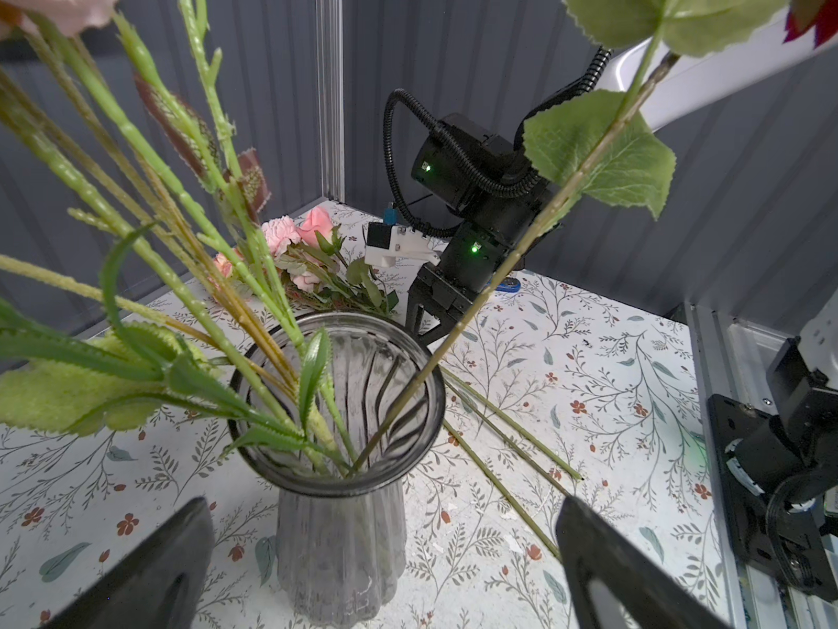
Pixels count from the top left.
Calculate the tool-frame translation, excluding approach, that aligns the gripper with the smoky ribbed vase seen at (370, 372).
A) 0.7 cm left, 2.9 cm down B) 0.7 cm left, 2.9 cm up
A
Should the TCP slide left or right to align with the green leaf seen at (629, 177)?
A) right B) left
A
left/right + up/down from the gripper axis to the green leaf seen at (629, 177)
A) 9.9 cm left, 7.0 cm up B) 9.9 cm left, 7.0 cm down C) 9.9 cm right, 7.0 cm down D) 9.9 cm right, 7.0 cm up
D
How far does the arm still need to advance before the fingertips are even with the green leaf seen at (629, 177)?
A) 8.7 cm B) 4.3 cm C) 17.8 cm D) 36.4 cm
A
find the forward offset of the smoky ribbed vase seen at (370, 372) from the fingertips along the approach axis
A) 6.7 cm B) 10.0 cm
B
